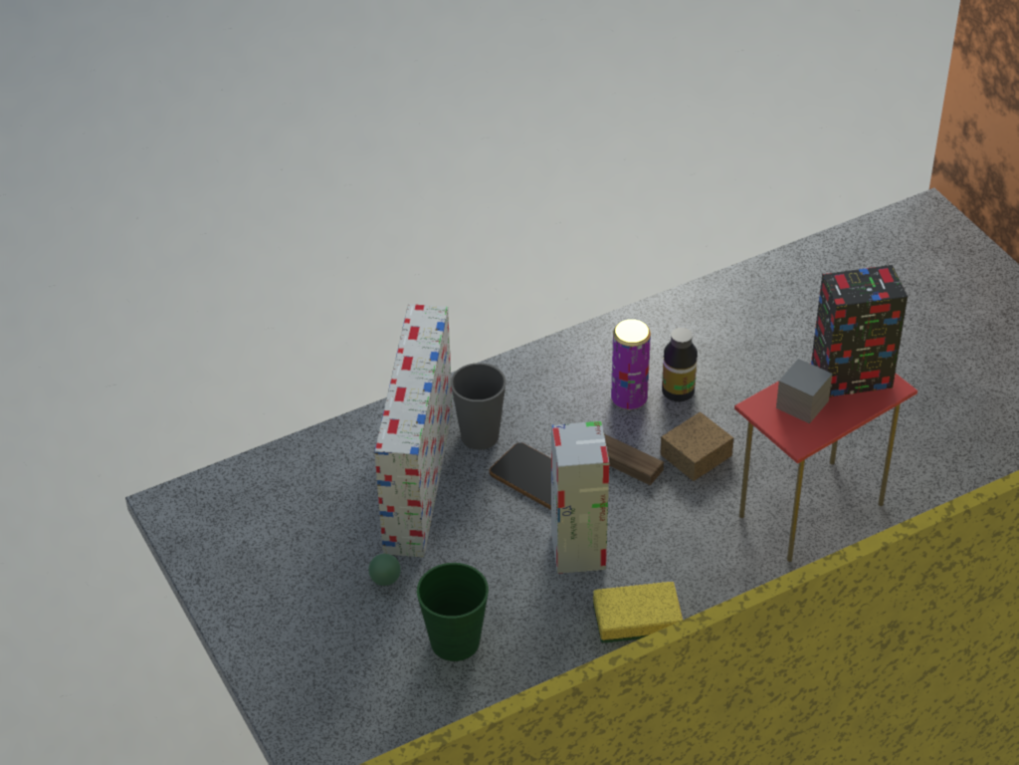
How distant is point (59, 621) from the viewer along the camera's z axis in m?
3.838

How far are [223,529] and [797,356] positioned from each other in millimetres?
881

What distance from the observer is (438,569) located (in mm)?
2628

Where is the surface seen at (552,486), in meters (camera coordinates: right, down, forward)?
(0.057, 0.137, 2.715)

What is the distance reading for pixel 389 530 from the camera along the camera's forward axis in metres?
2.744

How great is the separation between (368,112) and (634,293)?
89.5cm

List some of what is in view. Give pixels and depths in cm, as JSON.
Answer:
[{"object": "cube", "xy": [803, 390], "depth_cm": 261.4}, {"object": "can", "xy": [630, 365], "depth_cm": 290.3}]

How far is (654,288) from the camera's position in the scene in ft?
14.693

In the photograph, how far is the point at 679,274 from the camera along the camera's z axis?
4.510m

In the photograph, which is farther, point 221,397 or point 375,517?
point 221,397

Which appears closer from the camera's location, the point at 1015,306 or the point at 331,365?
the point at 1015,306

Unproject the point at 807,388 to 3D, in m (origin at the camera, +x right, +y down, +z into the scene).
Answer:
(0.378, 0.008, 2.617)

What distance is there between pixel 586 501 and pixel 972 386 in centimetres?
68.1

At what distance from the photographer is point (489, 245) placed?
458.7 centimetres

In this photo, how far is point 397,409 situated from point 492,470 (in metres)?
0.238

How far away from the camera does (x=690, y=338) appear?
2.916 meters

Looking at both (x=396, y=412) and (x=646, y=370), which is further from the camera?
(x=646, y=370)

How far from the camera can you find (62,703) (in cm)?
370.2
